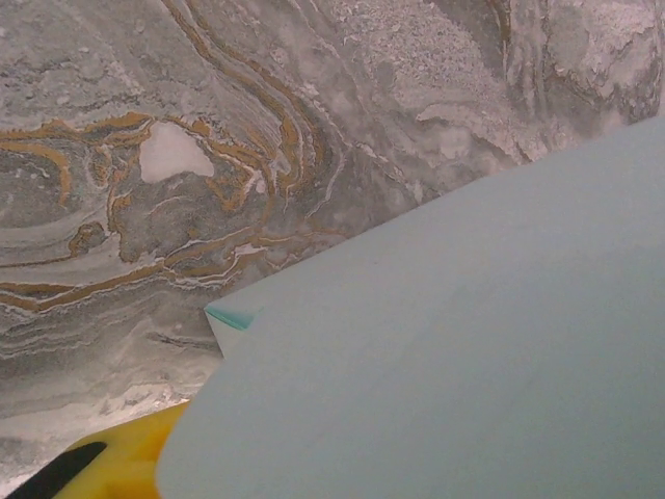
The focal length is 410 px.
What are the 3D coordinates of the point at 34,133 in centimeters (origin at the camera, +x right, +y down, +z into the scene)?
(-7.7, -3.0, 10.3)

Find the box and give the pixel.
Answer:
[468,344]

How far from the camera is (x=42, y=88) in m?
0.10

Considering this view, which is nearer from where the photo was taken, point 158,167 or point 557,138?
point 158,167

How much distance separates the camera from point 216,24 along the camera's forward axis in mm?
130

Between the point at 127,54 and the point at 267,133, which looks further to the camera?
the point at 267,133

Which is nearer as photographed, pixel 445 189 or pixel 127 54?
pixel 127 54

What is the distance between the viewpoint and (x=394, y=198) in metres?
0.17

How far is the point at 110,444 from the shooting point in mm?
63

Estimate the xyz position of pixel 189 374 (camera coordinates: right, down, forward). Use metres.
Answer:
(-0.045, 0.038, 0.125)

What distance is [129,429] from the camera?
0.07 m

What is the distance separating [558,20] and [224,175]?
254 mm

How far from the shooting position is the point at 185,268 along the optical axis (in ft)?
0.41

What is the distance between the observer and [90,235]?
0.360 feet

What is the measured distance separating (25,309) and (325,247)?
0.09 meters

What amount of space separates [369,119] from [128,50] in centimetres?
9.0

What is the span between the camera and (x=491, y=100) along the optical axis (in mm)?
218

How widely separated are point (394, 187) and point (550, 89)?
15.4cm
